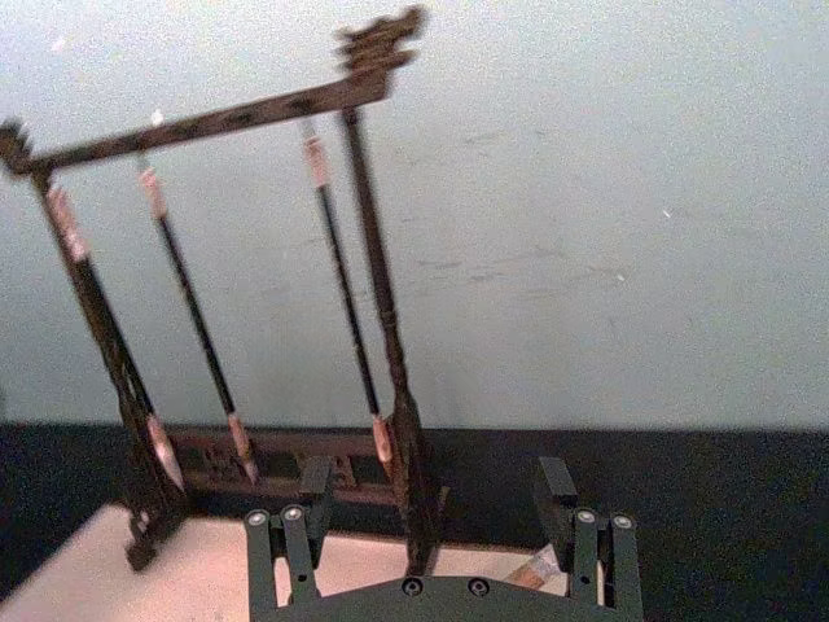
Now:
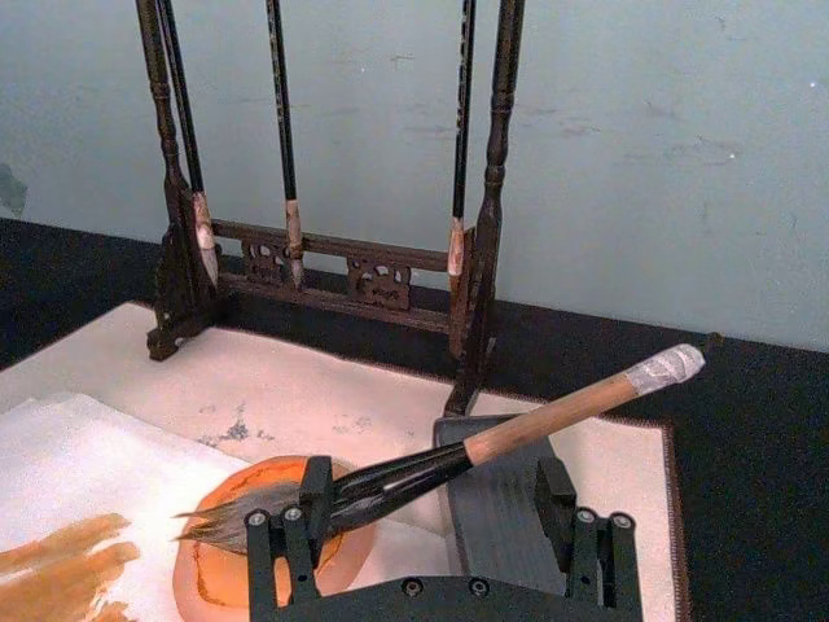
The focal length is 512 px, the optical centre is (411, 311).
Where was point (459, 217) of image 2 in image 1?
[376, 412]
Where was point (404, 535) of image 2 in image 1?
out of view
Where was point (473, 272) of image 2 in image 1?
[402, 454]
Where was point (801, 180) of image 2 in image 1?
[685, 290]
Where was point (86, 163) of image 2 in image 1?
[55, 363]
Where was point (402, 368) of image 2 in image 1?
[366, 534]
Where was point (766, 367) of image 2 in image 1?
[703, 460]
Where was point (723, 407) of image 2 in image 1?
[666, 518]
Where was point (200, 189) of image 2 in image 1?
[150, 411]
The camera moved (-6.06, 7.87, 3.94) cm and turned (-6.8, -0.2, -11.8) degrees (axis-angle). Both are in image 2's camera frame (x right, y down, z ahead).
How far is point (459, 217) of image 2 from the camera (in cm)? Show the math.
In image 1: (376, 412)
Lens distortion: small
Without the rotation = (376, 412) rotated by (6.8, 0.2, 11.8) degrees = (365, 342)
Shift in y = 342 − 217 = 125 px
Pixels from centre = 342 − 311 = 31 px
Depth = (focal length × move down − pixels from centre × move ahead) ÷ shift = (512 × 7.87 − 31 × 3.94) ÷ 125 = (4029.44 − 122.14) ÷ 125 = 3907.3 ÷ 125 = 31.3 cm
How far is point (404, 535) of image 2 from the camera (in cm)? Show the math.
In image 1: out of view, so can't triangulate
Depth by eye ≈ 27.1 cm
